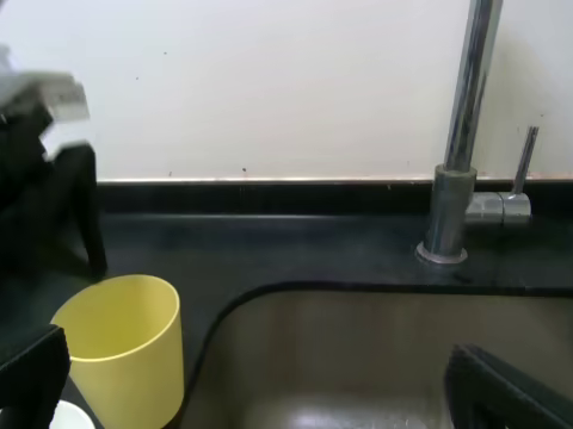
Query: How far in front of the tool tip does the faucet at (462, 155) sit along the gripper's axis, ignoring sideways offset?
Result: ~10.7 inches
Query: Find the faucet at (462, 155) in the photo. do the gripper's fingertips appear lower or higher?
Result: Lower
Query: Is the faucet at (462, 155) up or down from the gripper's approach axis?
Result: Down
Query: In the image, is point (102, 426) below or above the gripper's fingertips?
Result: Below
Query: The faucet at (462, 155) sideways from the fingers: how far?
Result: Right: 7.2 inches
